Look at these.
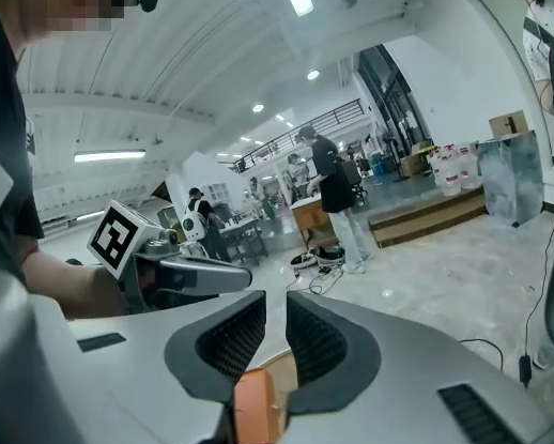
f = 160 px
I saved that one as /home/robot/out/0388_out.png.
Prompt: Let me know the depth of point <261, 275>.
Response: 7.8 feet

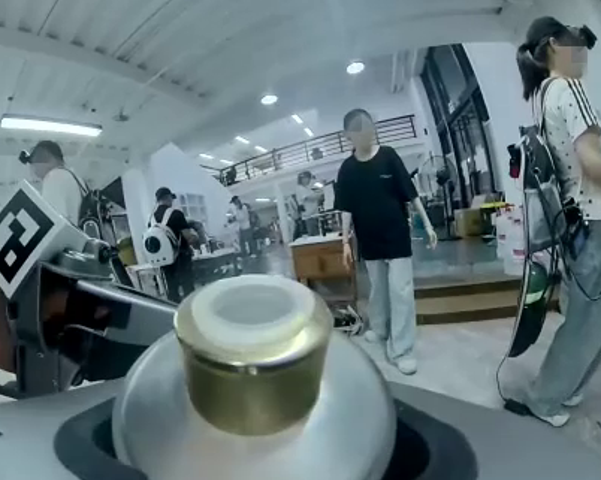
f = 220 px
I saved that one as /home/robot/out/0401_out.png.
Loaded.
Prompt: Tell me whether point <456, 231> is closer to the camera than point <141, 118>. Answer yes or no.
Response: no

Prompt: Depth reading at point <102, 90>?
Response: 5.6 feet

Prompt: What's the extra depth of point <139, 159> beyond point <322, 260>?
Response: 3.2 feet

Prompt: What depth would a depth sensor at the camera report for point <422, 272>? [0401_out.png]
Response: 7.7 feet

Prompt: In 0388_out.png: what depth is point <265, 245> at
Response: 10.4 feet

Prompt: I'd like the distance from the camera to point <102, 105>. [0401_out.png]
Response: 6.3 feet

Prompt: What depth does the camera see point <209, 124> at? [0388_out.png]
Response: 8.4 feet

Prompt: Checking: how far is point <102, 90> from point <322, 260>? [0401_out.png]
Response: 10.1 feet

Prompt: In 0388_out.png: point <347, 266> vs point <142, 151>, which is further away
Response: point <142, 151>

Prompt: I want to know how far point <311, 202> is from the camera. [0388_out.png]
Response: 7.2 feet

